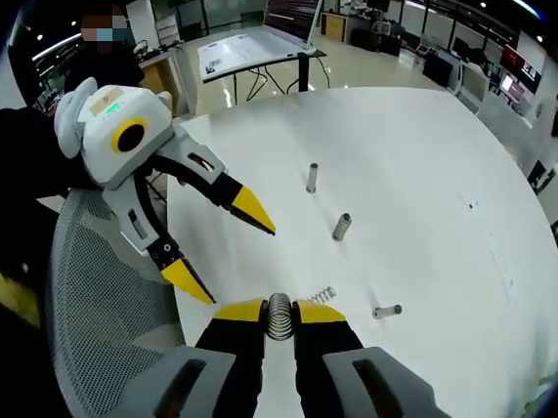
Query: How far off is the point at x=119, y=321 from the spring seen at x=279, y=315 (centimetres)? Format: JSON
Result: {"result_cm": 24.0}
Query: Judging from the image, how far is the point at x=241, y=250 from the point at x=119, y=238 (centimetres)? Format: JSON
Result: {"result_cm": 18.9}
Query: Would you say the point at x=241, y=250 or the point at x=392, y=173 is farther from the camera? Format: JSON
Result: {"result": "point at x=392, y=173"}
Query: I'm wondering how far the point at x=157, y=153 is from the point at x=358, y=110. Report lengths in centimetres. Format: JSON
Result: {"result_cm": 49.5}
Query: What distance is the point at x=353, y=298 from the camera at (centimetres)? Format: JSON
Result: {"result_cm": 24.5}
